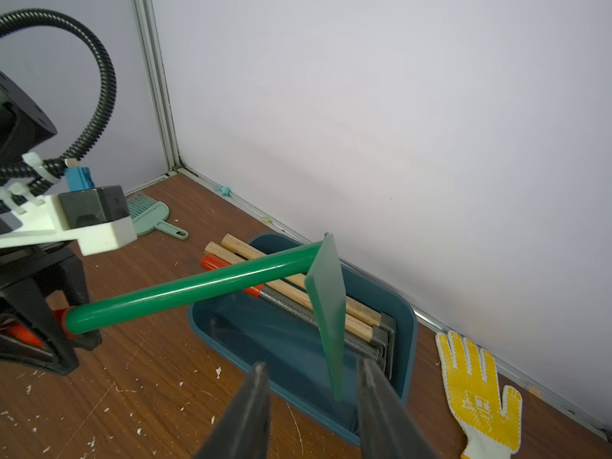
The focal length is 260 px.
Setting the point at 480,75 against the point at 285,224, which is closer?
the point at 480,75

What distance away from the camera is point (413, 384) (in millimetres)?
445

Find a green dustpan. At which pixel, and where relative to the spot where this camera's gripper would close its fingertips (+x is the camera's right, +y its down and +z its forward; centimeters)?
[148, 212], offset (-40.4, -9.2, 56.0)

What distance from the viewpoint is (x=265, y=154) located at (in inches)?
23.70

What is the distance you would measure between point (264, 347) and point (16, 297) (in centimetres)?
33.9

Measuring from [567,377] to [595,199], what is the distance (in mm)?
312

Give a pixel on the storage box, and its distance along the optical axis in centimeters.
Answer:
(220, 346), 38.4 centimeters

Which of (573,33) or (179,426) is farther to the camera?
(179,426)

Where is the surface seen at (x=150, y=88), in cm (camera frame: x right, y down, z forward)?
(-39.2, -33.1, 65.0)

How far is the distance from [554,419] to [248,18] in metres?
0.85

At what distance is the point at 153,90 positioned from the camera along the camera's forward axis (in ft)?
2.16

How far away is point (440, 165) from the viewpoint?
0.40 metres

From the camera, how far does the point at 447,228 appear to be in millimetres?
438

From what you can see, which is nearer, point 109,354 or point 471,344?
point 109,354

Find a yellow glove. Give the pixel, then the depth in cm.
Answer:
[478,390], 44.2 cm

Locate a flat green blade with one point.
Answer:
(328, 310)

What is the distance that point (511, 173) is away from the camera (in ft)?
1.16

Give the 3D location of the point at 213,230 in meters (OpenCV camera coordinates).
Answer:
(-0.233, 0.003, 0.650)

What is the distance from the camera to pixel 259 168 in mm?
634

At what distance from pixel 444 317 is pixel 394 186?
0.28 meters

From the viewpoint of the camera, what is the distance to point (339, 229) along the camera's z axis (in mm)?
576
